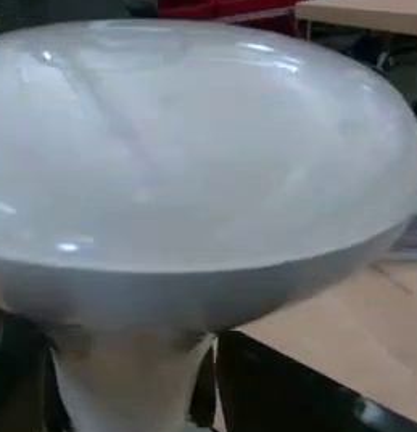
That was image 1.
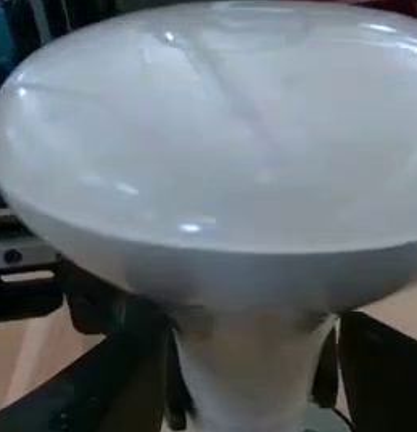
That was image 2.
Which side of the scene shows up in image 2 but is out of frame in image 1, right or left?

left

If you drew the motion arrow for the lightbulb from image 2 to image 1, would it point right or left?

left

